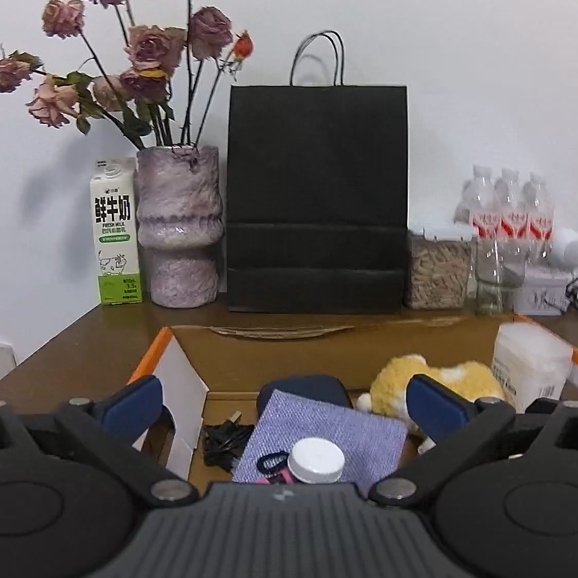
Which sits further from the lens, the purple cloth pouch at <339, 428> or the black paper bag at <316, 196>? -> The black paper bag
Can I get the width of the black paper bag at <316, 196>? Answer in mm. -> 257 mm
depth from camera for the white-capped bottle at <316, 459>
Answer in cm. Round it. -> 19 cm
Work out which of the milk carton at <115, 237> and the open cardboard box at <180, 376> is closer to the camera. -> The open cardboard box
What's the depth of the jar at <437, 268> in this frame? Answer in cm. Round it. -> 54 cm
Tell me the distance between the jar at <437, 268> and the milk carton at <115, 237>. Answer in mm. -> 502 mm
